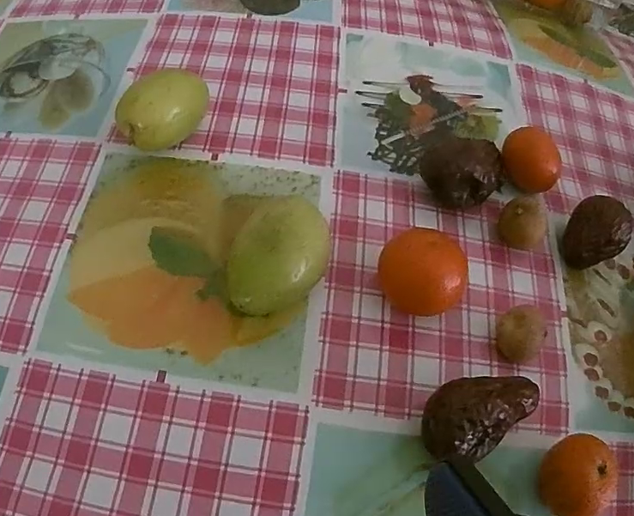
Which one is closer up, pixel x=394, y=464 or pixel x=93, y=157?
Pixel x=394, y=464 sits closer.
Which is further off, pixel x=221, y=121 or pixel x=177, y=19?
I think pixel x=177, y=19.
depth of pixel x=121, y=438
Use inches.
Its depth is about 7.3 inches.
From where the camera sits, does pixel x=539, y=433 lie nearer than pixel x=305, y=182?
yes
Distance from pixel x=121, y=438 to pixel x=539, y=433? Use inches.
They're about 7.0 inches apart.
